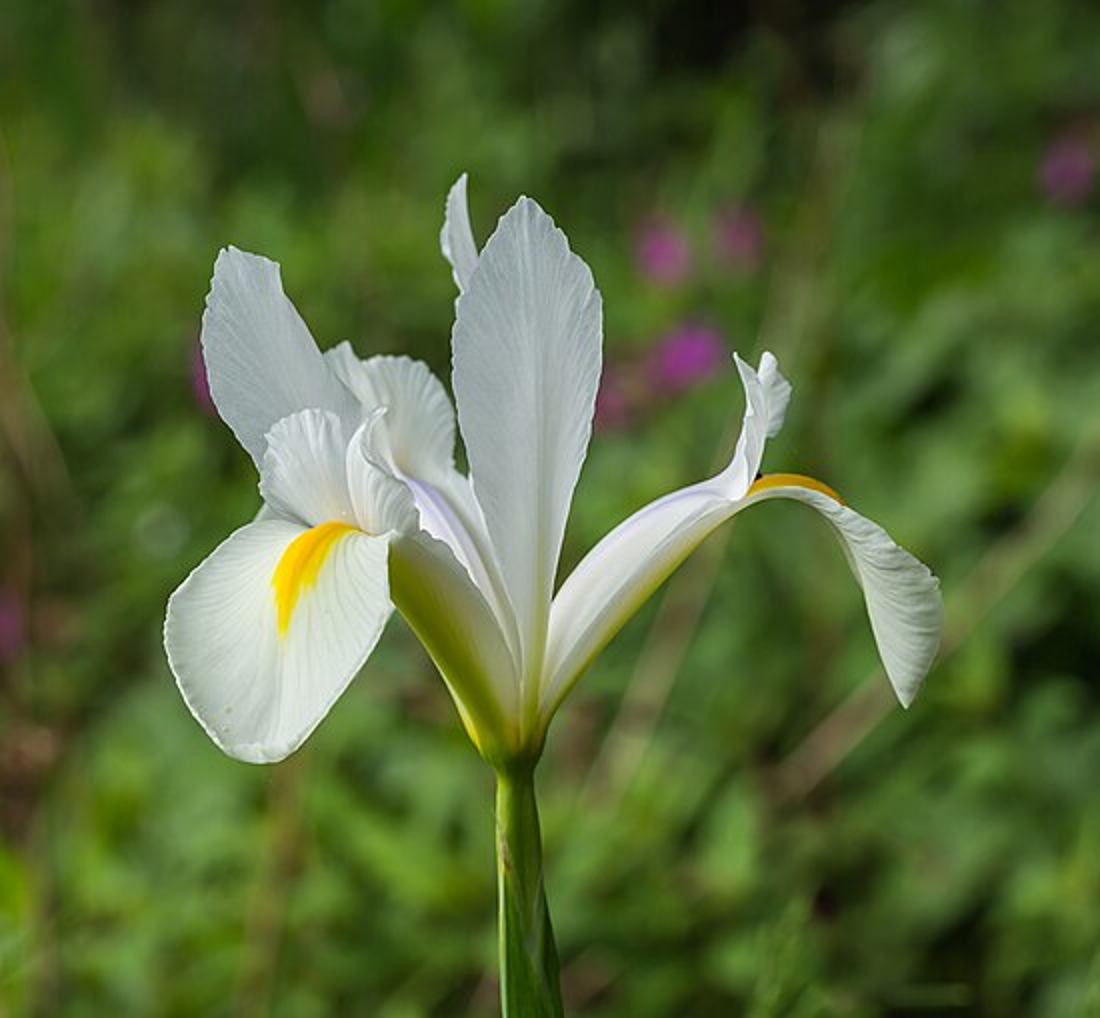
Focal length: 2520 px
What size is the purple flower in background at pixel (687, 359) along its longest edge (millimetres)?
22
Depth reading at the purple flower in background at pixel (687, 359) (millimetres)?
686
